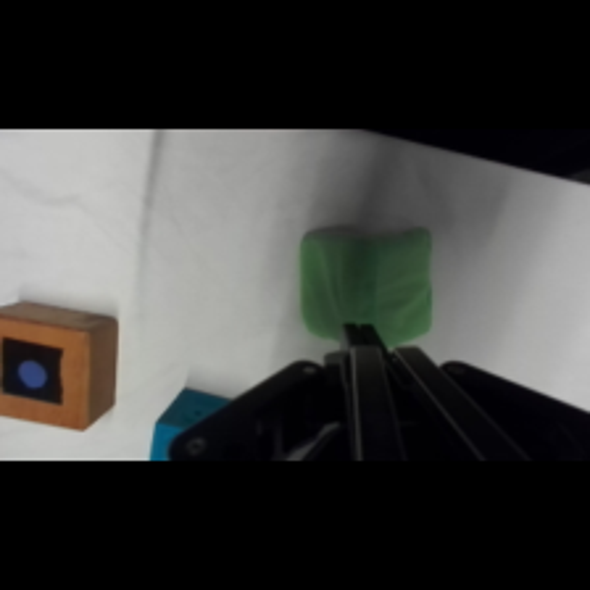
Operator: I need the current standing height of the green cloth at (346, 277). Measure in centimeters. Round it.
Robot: 4 centimeters
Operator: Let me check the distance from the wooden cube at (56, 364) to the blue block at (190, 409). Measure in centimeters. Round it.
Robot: 11 centimeters
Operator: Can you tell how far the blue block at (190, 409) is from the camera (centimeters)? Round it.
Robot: 26 centimeters
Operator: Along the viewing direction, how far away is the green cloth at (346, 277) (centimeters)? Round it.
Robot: 22 centimeters
